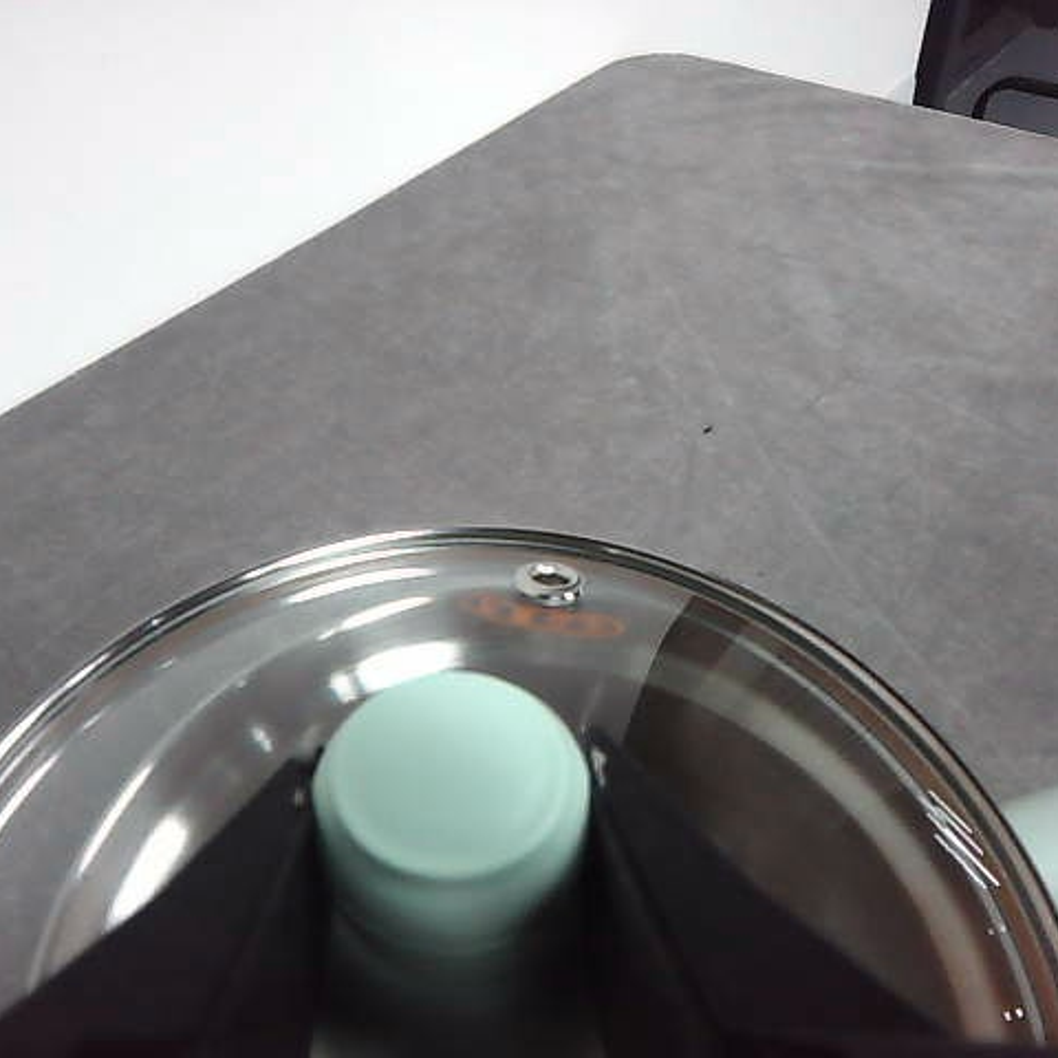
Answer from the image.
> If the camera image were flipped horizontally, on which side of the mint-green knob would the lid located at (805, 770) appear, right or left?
left
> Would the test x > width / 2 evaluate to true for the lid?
yes
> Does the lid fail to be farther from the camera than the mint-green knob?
no
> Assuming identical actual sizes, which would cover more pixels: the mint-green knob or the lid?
the mint-green knob
